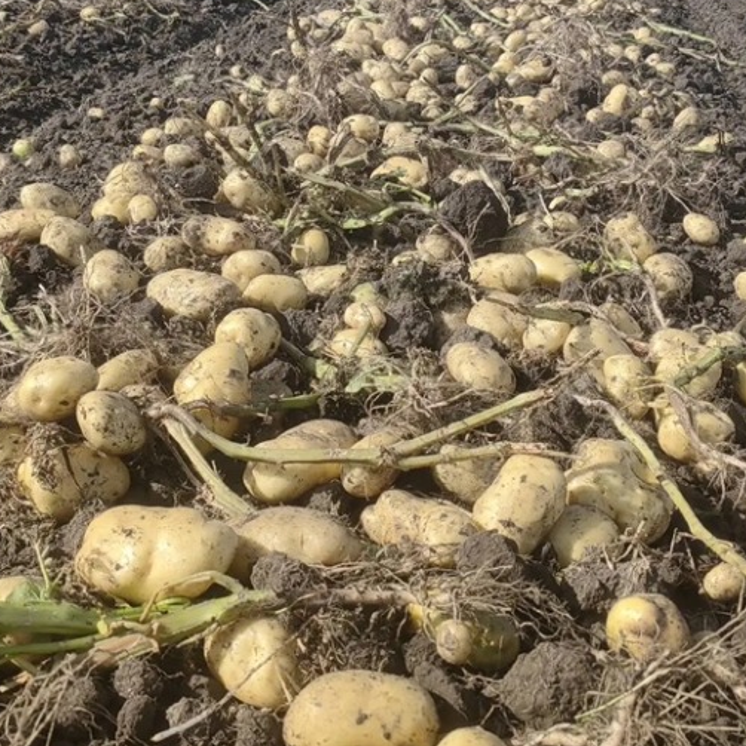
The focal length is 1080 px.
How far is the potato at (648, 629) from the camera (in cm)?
236.9
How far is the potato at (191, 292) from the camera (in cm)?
355.7
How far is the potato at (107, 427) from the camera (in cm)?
282.8
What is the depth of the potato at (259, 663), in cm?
223.6
